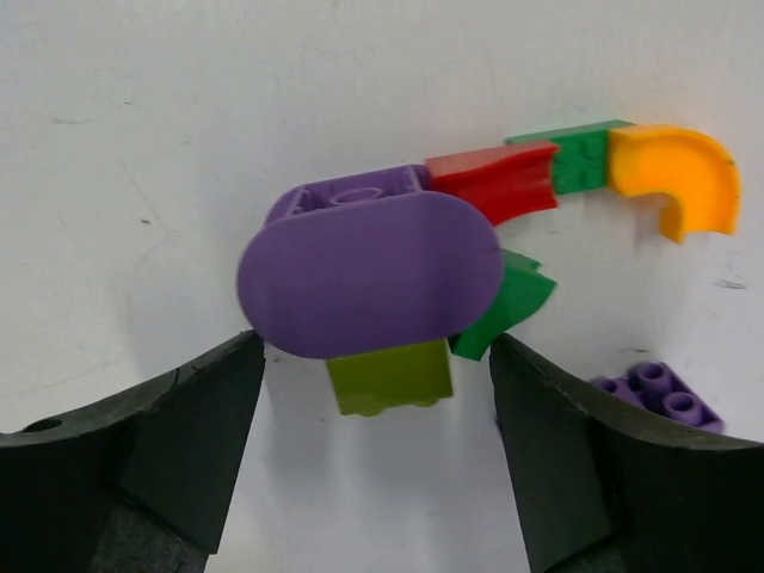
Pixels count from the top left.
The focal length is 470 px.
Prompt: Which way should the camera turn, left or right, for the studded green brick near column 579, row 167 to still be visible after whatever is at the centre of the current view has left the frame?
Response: Right

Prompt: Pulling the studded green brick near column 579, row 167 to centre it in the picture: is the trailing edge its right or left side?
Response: Right

